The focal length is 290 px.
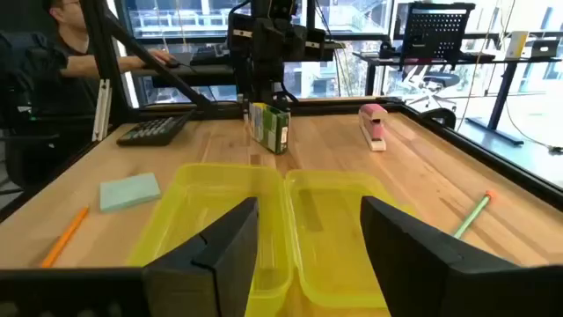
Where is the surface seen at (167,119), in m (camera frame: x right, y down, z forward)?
(-0.281, -0.094, 0.674)

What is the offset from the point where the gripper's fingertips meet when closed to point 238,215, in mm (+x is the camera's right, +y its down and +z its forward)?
(-25, -1, -22)

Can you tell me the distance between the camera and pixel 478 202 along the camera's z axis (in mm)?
402

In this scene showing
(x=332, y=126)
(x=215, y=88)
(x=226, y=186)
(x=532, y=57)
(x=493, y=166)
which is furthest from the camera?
(x=532, y=57)

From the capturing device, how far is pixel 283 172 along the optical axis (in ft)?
1.591

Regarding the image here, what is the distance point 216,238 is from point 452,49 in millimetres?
2882

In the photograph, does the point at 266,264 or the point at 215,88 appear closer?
the point at 266,264

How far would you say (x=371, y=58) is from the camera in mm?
2650

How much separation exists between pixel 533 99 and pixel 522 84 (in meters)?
0.344

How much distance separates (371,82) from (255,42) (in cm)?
255.6

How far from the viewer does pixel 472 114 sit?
11.135 feet

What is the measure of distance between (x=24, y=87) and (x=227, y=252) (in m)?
0.949

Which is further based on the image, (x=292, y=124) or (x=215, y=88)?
(x=215, y=88)

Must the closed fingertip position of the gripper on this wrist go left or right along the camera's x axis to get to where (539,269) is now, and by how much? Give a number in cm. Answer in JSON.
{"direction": "right", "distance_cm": 2.5}

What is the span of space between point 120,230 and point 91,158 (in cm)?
25.9

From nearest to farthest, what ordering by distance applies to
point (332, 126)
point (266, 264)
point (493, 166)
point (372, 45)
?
point (266, 264), point (493, 166), point (332, 126), point (372, 45)

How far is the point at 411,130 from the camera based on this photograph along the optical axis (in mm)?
659

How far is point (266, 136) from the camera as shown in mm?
560

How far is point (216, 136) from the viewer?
629mm

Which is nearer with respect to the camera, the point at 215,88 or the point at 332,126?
the point at 332,126

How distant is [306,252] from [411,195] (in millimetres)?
199

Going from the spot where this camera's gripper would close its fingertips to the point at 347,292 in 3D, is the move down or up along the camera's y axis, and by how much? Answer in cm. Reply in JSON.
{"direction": "down", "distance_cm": 10.8}

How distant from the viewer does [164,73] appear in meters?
0.689

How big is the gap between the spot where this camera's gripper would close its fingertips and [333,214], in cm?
27.9

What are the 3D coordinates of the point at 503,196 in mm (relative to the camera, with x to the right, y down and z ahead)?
(319, 55, 414)

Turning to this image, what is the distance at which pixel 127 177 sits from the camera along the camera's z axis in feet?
1.526

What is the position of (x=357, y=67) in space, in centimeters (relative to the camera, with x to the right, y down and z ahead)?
(85.4, -109.4, 340.0)
